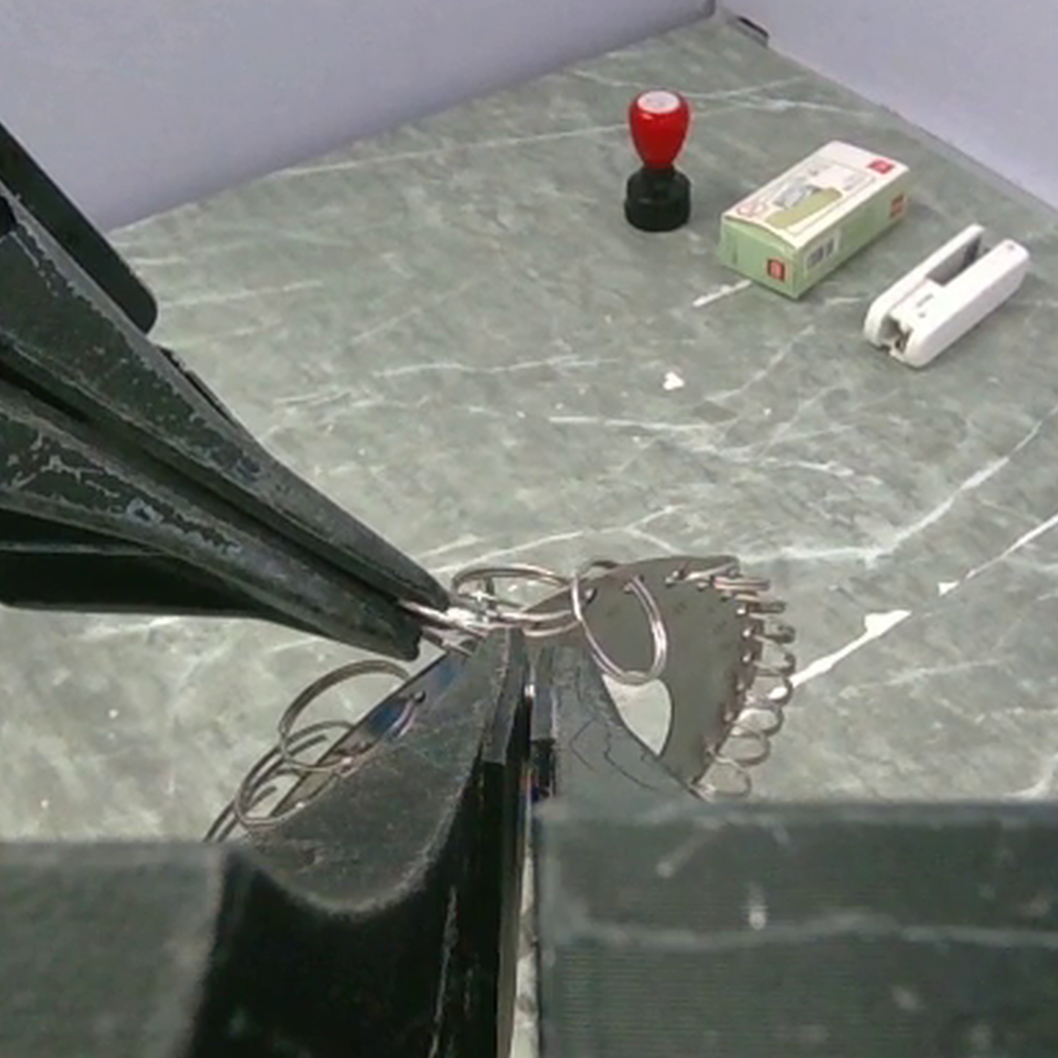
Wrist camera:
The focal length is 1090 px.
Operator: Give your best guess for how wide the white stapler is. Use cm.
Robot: about 4 cm
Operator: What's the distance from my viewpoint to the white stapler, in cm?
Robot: about 58 cm
